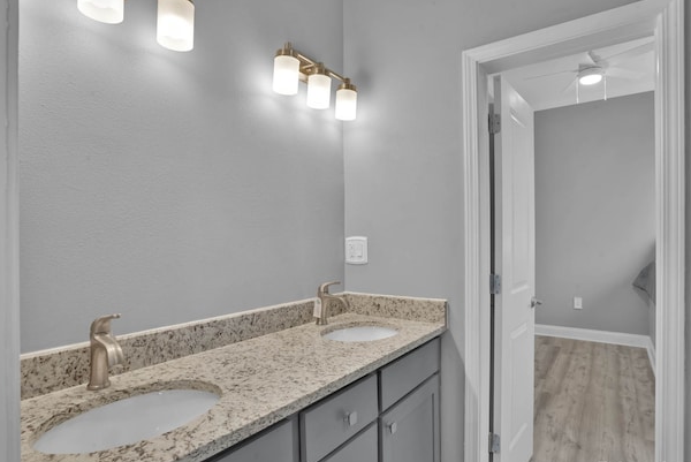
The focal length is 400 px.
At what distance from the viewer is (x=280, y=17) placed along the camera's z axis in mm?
1698

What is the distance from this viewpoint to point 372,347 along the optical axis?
1358mm

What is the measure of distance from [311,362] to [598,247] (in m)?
4.14

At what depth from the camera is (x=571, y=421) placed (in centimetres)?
259

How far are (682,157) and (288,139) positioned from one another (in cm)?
140

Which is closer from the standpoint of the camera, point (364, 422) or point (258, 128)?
point (364, 422)

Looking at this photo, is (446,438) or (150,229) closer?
(150,229)

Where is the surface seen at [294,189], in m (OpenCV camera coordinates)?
(-0.22, -0.18, 1.74)

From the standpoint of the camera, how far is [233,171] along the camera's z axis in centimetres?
147

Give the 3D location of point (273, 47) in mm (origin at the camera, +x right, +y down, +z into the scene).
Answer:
(-297, -758, 1668)

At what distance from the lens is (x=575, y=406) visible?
2803 mm

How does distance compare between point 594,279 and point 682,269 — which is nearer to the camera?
point 682,269

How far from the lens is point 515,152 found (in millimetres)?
1946

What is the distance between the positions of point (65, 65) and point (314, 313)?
118cm

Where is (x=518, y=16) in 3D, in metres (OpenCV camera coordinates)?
(0.68, -0.84, 1.57)

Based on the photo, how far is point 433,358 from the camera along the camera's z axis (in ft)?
5.42

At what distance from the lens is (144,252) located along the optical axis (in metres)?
1.20

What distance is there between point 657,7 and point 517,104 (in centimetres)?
74

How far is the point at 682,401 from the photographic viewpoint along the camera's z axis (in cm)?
124

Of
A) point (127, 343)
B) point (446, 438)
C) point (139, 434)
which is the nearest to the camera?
point (139, 434)

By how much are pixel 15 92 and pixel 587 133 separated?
4971 millimetres

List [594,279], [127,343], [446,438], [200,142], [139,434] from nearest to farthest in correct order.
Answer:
[139,434] → [127,343] → [200,142] → [446,438] → [594,279]

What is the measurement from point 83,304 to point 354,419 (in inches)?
31.8
